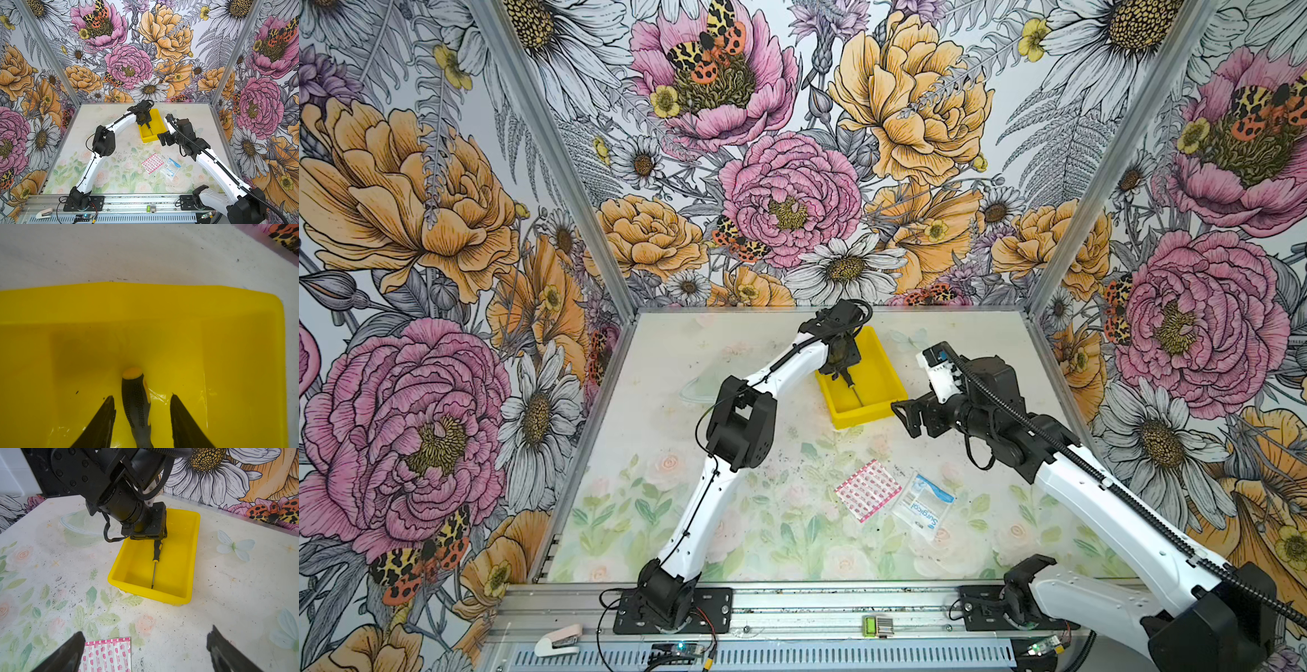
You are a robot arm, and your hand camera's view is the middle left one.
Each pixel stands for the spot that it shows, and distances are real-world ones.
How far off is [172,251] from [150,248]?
2.7 centimetres

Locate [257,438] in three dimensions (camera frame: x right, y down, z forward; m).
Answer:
(0.089, 0.079, 0.112)

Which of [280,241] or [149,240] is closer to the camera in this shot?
[149,240]

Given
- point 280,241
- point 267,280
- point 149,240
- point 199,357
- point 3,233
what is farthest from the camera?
point 280,241

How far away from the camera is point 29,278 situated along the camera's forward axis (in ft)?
0.320

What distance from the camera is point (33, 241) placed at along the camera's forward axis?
0.320 ft

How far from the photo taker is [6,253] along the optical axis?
0.092 metres

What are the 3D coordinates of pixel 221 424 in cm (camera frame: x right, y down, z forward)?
(7.8, 9.1, 14.5)

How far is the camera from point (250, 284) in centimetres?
19.3

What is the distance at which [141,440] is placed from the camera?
11.7 centimetres

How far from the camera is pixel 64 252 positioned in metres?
0.106

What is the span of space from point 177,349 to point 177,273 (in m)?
0.083

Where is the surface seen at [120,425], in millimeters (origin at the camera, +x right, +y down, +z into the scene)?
(-29, 84, 128)

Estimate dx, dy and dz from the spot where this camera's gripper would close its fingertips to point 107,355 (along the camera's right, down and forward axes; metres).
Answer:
(-0.035, -0.030, 0.024)

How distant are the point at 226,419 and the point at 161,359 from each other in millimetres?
89

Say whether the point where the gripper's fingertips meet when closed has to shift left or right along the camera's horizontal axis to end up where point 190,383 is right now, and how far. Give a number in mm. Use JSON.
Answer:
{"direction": "right", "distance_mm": 55}

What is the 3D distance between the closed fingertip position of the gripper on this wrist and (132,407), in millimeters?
16

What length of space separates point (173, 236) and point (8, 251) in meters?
0.155

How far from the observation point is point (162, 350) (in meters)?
0.140

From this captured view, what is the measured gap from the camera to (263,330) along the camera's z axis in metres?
0.100

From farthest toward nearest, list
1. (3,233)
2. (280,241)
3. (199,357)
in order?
(280,241)
(199,357)
(3,233)

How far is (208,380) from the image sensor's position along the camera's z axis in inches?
6.16

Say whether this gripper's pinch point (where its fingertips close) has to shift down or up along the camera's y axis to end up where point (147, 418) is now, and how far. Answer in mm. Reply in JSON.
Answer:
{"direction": "down", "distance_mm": 20}

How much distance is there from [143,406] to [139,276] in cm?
11.8

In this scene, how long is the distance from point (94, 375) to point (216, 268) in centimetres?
19.0

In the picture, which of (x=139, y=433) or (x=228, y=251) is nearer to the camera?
(x=139, y=433)
